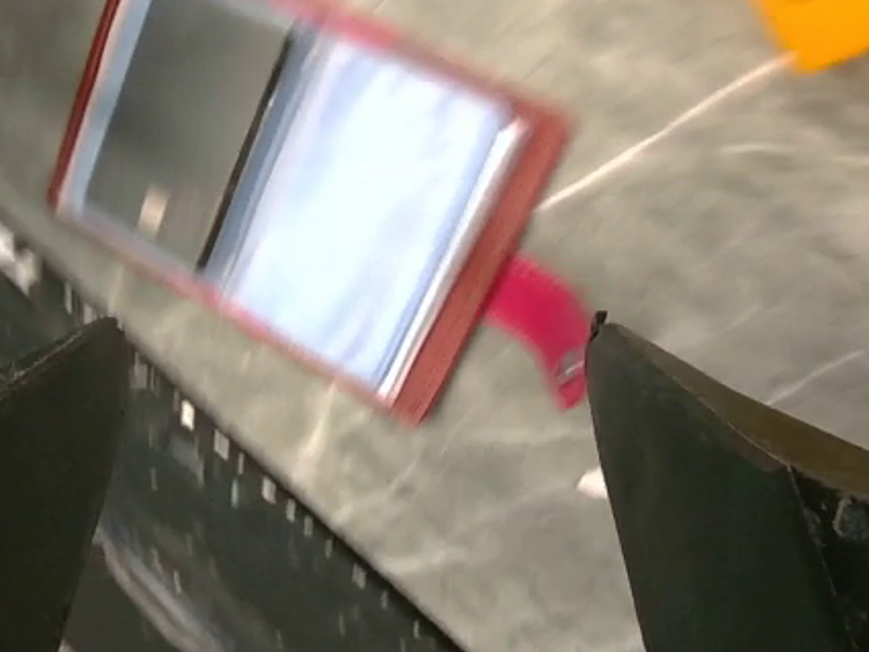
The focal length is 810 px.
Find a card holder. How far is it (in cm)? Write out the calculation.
Location: (285, 162)
Opposite edges: (217, 302), (360, 20)
Apparent span = √((360 − 217)² + (302 − 20)²) = 316 px
True span ≈ 10.1 cm
Depth = focal length × true span ÷ apparent span = 810 × 10.1 ÷ 316 = 25.9 cm
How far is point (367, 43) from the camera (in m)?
0.24
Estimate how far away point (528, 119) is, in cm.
22.9
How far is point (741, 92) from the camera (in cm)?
21.0
